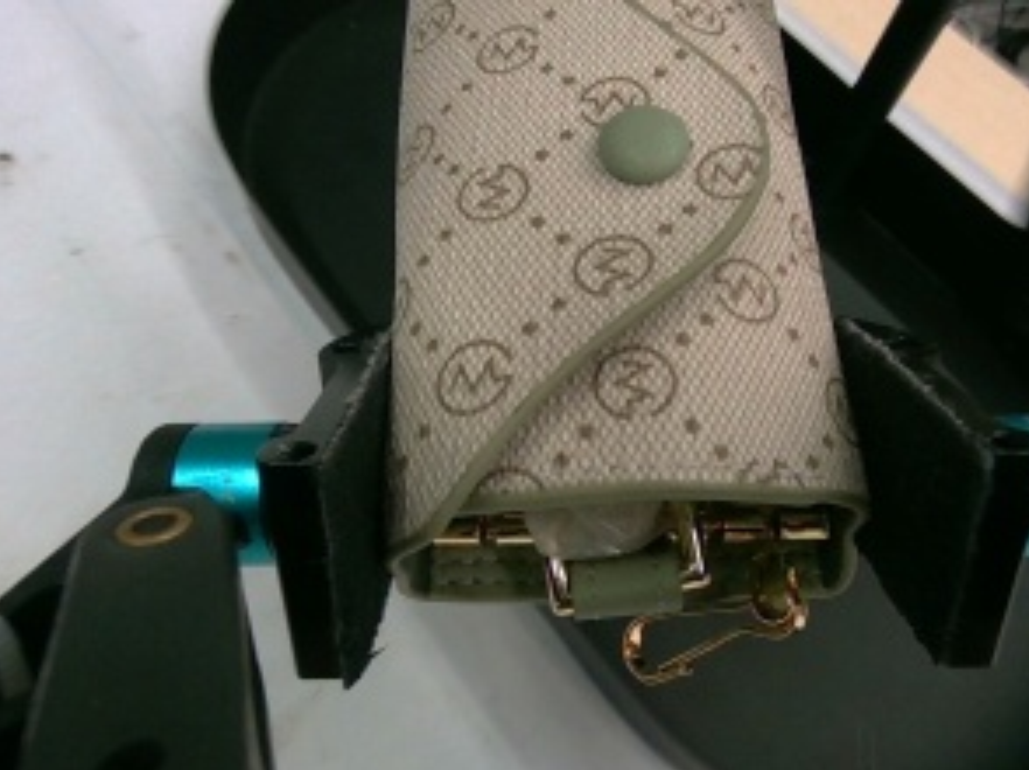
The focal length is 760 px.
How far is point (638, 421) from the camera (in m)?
0.082
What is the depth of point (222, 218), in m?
0.211
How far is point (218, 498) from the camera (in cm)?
7.7
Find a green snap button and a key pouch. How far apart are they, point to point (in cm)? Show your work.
Green snap button: at (645, 141), depth ≈ 9.0 cm
Key pouch: at (614, 299), depth ≈ 8.5 cm
Gap across the image ≈ 2.0 cm
Depth gap = 9.0 - 8.5 = 0.5 cm
Total distance = √(gap across the image² + depth gap²) = √(2.0² + 0.5²) = 2.1 cm
